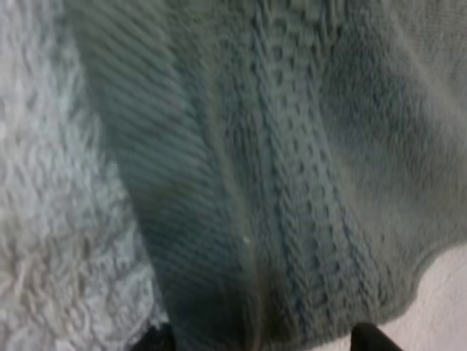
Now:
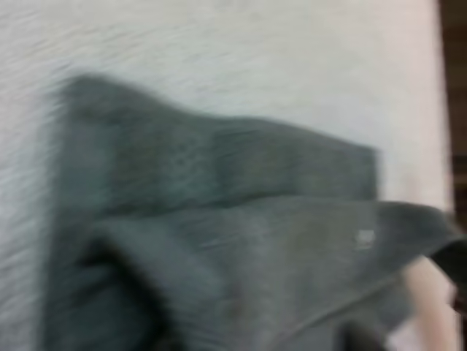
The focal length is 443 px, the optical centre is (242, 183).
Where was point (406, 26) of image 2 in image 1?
out of view
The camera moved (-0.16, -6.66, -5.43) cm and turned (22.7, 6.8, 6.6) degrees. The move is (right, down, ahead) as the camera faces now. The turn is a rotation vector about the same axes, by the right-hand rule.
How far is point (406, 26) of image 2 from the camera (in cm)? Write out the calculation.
In image 1: out of view, so can't triangulate
Depth by eye: about 42.3 cm
